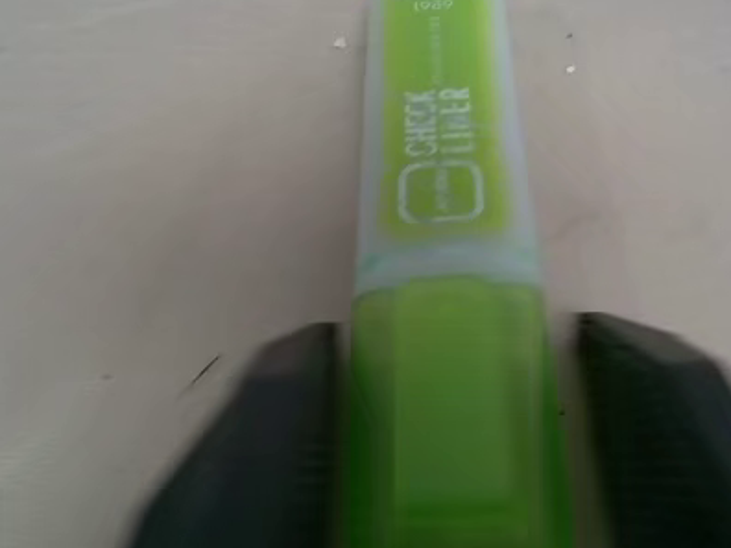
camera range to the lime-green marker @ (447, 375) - 83 mm
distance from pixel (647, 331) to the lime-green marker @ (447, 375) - 26 mm
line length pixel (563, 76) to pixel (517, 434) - 85 mm
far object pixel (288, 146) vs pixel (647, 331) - Pixel (288, 146)
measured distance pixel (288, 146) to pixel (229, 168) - 12 mm
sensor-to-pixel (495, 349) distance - 83 mm
